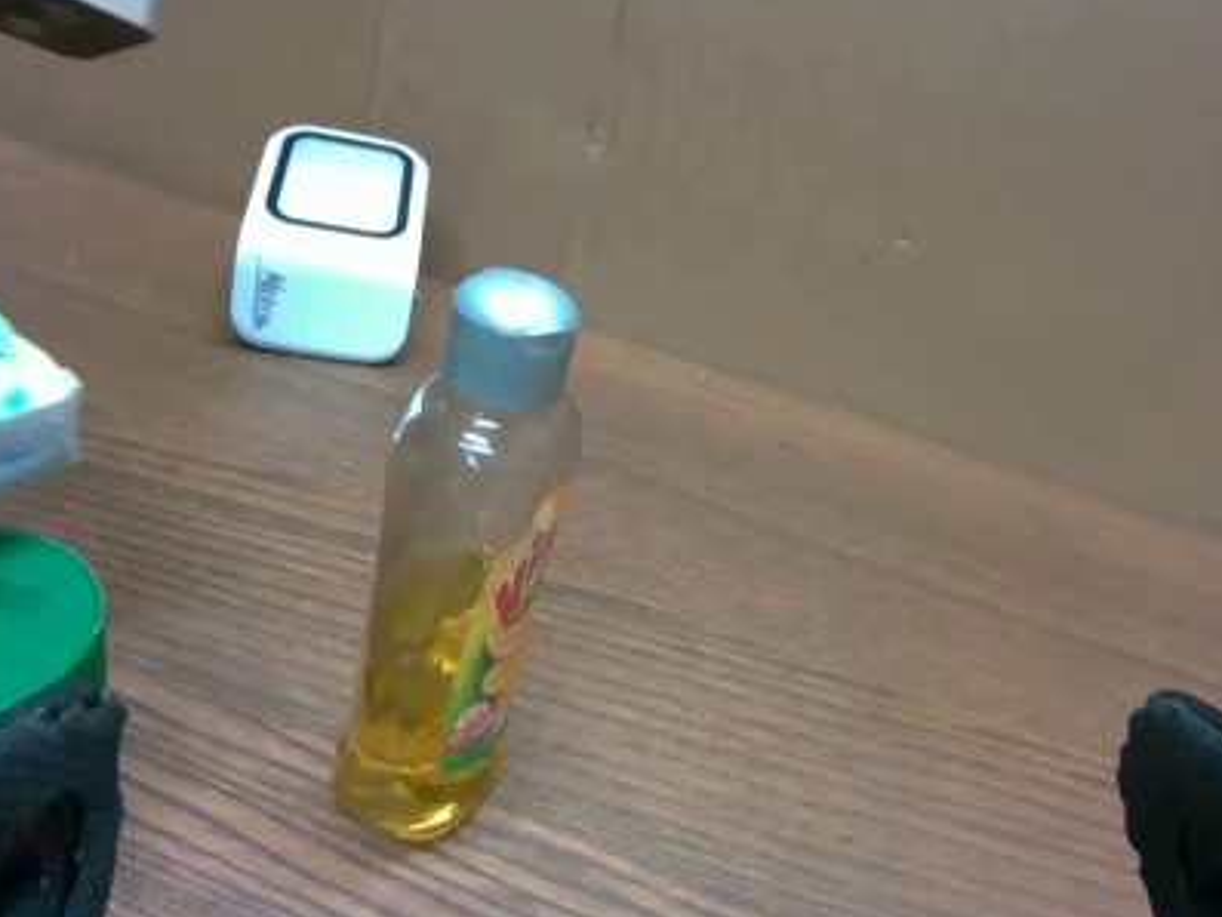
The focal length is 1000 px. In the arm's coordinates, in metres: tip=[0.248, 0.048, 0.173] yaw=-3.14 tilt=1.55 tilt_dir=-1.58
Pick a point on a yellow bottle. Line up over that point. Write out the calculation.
Yellow bottle: pixel (487, 435)
Going straight down, the gripper lands: below the picture
Error right in the picture ~ -0.027 m
Error up in the picture ~ 0.139 m
Picture right, in the arm's axes = (cos(yaw), sin(yaw)) = (cos(-3.14), sin(-3.14)) = (-1.000, -0.002)
Picture up, in the arm's axes = (-sin(yaw), cos(yaw)) = (0.002, -1.000)
Move = error right * picture right + error up * picture up = -0.027 * (-1.000, -0.002) + 0.139 * (0.002, -1.000) = (0.027, -0.139) m
New position = tip + move = (0.248, 0.048) + (0.027, -0.139) = (0.275, -0.091) m
Distance to move = sqrt(0.027**2 + (-0.139)**2) = 0.142 m
Lined up before moving (within 0.02 m)? 0.142 >= 0.02, so no
